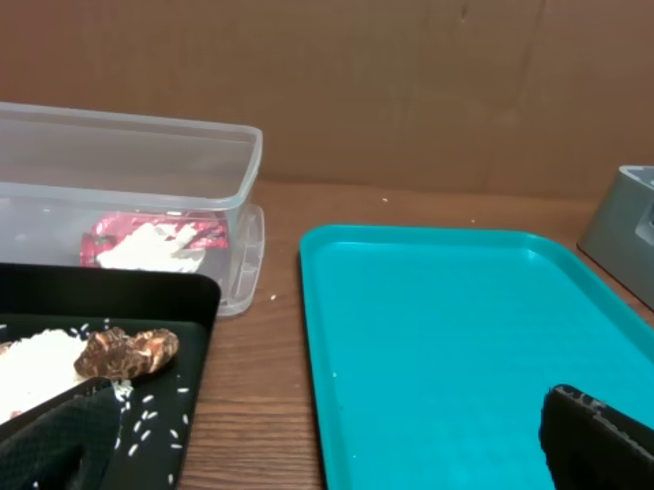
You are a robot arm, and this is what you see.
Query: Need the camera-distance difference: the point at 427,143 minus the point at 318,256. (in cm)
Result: 16.0
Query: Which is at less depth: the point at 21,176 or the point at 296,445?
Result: point at 296,445
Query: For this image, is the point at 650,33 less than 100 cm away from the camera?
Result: yes
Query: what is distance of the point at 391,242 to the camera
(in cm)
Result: 49.0
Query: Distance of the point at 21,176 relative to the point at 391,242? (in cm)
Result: 38.6
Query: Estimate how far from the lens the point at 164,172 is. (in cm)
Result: 45.0
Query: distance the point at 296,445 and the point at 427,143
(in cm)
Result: 45.8
